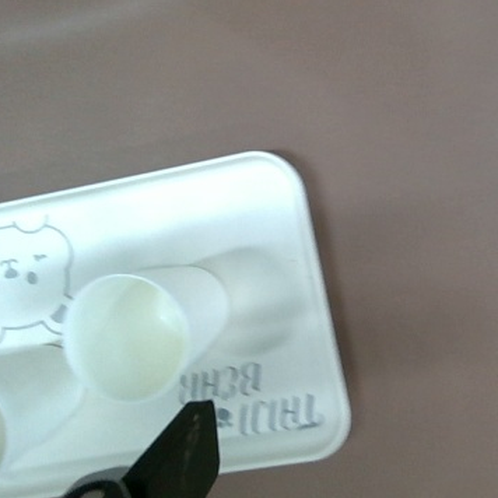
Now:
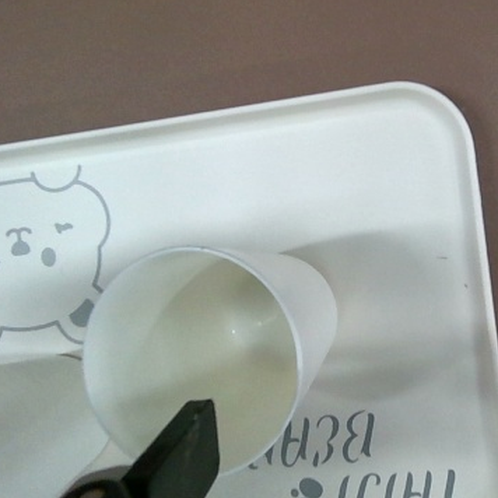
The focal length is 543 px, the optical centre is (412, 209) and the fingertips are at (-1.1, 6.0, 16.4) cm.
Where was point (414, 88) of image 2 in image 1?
[262, 155]
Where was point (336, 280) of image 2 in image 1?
[225, 280]
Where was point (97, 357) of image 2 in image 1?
[73, 346]
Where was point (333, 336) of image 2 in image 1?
[226, 316]
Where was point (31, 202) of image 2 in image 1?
[15, 241]
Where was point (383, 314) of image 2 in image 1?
[258, 299]
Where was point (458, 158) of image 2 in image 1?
[295, 197]
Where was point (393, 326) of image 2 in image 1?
[265, 307]
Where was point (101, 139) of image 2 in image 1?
[59, 197]
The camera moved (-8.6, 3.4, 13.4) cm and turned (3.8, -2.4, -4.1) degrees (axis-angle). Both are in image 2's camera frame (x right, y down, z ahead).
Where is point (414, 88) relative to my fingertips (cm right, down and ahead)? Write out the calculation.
In image 1: (262, 155)
Lens distortion: small
Without the rotation = (262, 155) rotated by (-3.8, 2.4, 4.1) degrees = (290, 182)
Parallax in x = 290 - 414 = -124 px
Pixels from centre = 290 - 412 = -122 px
Depth = (focal length * move right - pixels from centre * move ahead) / parallax = (543 * (-8.6) - (-122) * 13.4) / (-124) = (-4669.8 - (-1634.8)) / (-124) = -3035 / (-124) = 24.5 cm
Right of the camera = (x - centre x) * depth / focal length = (414 - 412) * 24.5 / 543 = 0.1 cm
Down from the camera = (y - centre y) * depth / focal length = (88 - 209) * 24.5 / 543 = -5.5 cm
Offset = (right, down, depth) - fingertips = (0.1, -5.5, 24.5) - (-1.1, 6.0, 16.4) = (1.2, -11.5, 8.1) cm
If I closed now, would that point be between the fingertips? no
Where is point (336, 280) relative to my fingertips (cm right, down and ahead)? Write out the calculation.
In image 1: (225, 280)
Lens distortion: small
Without the rotation = (225, 280) rotated by (-3.8, 2.4, 4.1) degrees = (243, 303)
Parallax in x = 243 - 336 = -93 px
Pixels from centre = 243 - 412 = -169 px
Depth = (focal length * move right - pixels from centre * move ahead) / parallax = (543 * (-8.6) - (-169) * 13.4) / (-93) = (-4669.8 - (-2264.6)) / (-93) = -2405.2 / (-93) = 25.9 cm
Right of the camera = (x - centre x) * depth / focal length = (336 - 412) * 25.9 / 543 = -3.6 cm
Down from the camera = (y - centre y) * depth / focal length = (280 - 209) * 25.9 / 543 = 3.4 cm
Offset = (right, down, depth) - fingertips = (-3.6, 3.4, 25.9) - (-1.1, 6.0, 16.4) = (-2.5, -2.6, 9.5) cm
If I closed now, would that point be between the fingertips? no
